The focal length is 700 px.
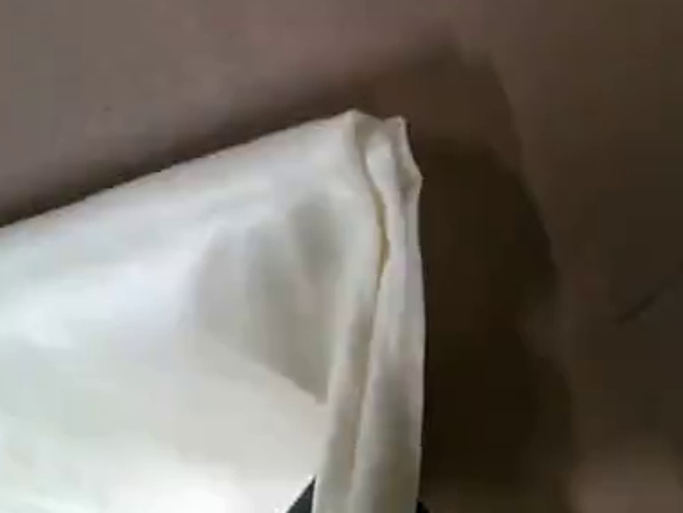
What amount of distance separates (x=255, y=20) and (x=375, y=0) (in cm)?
2.1

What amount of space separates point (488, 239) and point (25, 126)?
0.09 meters

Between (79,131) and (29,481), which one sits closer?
(79,131)

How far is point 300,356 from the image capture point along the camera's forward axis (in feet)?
0.44

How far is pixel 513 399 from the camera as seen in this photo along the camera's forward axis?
0.13 metres

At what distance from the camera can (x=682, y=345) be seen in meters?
0.12

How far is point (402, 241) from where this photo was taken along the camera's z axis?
0.12 meters

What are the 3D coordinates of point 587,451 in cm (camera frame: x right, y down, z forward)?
(4.8, 3.8, 13.3)

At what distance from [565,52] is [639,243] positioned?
3.4 centimetres

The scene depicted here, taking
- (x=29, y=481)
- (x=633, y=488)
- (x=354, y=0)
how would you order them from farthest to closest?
(x=29, y=481) > (x=633, y=488) > (x=354, y=0)

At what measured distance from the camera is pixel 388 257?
0.384ft

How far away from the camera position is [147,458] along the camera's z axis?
158mm

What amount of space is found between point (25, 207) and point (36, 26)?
0.04m

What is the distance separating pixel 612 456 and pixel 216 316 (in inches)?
3.21

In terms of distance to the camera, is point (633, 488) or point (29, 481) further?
point (29, 481)

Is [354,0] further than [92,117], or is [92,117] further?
[92,117]

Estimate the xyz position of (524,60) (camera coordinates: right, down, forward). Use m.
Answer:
(0.028, -0.031, 0.105)

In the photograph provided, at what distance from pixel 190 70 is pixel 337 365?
2.28 inches

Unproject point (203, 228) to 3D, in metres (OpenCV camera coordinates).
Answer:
(-0.025, -0.005, 0.129)

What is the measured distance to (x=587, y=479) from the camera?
0.446 ft

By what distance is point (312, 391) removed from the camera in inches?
5.34

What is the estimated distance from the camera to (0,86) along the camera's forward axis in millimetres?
138

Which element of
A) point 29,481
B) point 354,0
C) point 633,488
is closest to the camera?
point 354,0
